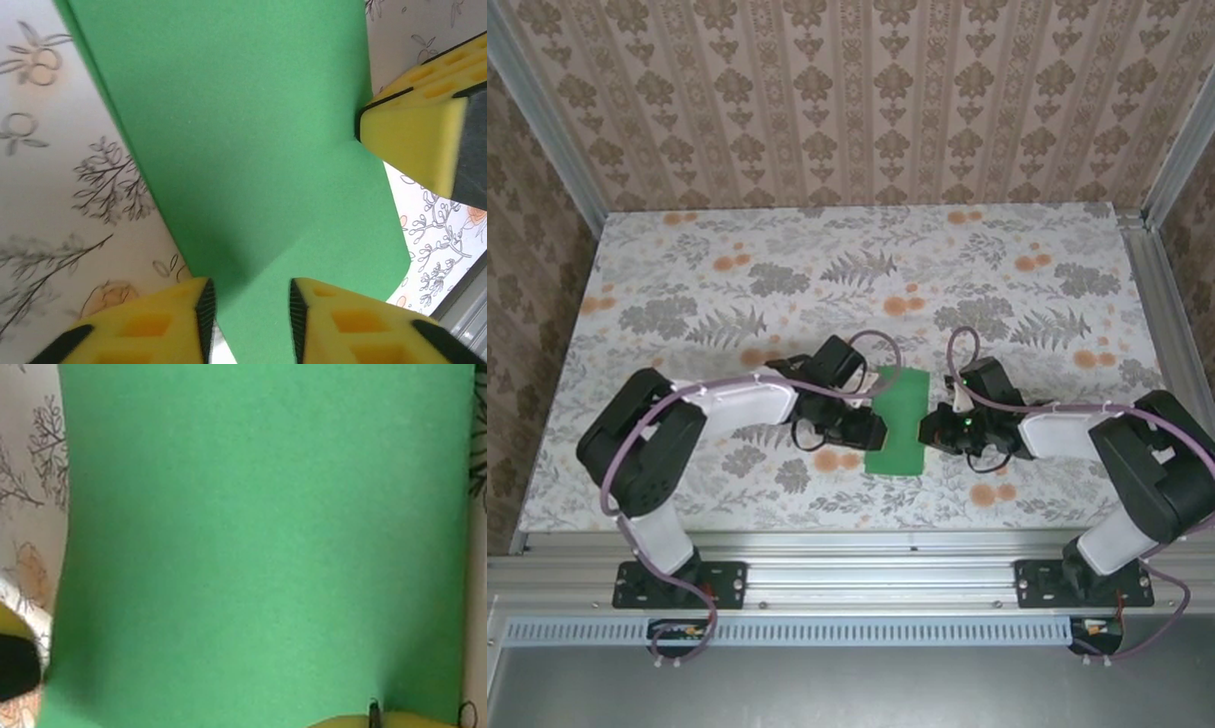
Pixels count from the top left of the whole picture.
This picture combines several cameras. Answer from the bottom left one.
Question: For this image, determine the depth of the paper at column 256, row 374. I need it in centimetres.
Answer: 9.4 cm

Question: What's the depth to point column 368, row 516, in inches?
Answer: 3.4 in

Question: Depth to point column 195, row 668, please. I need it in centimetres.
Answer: 12.8 cm

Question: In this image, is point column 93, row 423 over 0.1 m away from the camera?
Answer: yes

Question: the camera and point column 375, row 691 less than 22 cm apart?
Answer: yes

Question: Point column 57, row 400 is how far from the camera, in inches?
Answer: 5.8 in

